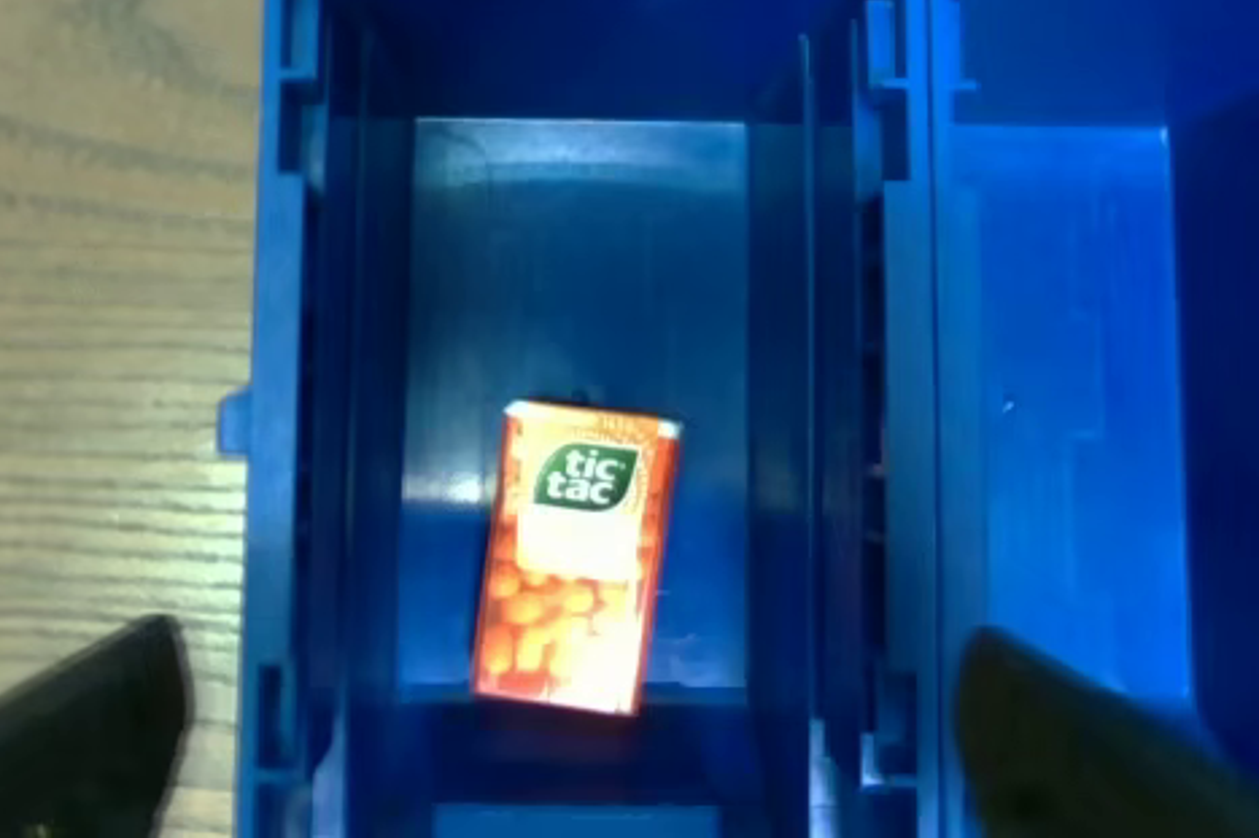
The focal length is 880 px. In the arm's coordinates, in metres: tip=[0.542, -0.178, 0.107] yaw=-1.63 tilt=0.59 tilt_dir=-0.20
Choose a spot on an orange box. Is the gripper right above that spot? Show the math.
Orange box: at (586, 459)
Going straight down, the gripper lands at: (541, 582)
Offset right in the picture ≈ 0.008 m
Offset up in the picture ≈ 0.024 m
Picture right, in the arm's axes = (cos(yaw), sin(yaw)) = (cos(-1.63), sin(-1.63)) = (-0.059, -0.998)
Picture up, in the arm's axes = (-sin(yaw), cos(yaw)) = (0.998, -0.059)
Move = offset right · picture right + offset up · picture up = 0.008 · (-0.059, -0.998) + 0.024 · (0.998, -0.059) = (0.023, -0.009) m
Target = tip + move = (0.542, -0.178) + (0.023, -0.009) = (0.565, -0.187) m
Length of the move = √(0.023² + (-0.009)²) = 0.025 m
Lined up (within 0.02 m)? 0.025 ≥ 0.02, so no
